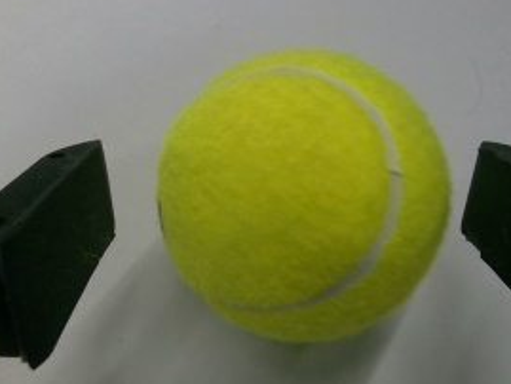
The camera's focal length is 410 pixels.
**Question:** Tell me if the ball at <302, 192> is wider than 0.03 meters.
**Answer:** Yes.

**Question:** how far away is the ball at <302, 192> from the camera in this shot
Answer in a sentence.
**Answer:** Along the camera's viewing axis, the ball at <302, 192> is 6.8 centimeters out.

